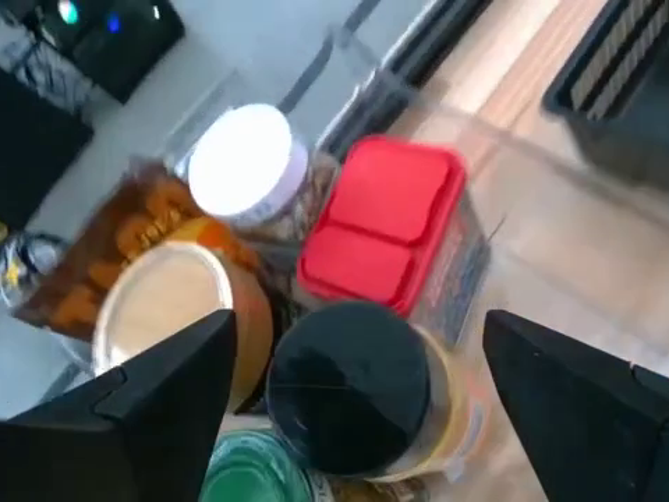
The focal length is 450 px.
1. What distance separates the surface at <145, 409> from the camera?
6.3 centimeters
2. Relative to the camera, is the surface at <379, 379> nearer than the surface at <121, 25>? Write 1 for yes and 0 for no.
1
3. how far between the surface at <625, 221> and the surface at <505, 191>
5.4 centimeters
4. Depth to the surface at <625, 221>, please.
20.5 centimeters
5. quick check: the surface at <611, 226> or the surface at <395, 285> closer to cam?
the surface at <395, 285>
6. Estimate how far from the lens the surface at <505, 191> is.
23.3 centimeters
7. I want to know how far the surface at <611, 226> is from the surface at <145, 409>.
21.2 centimeters
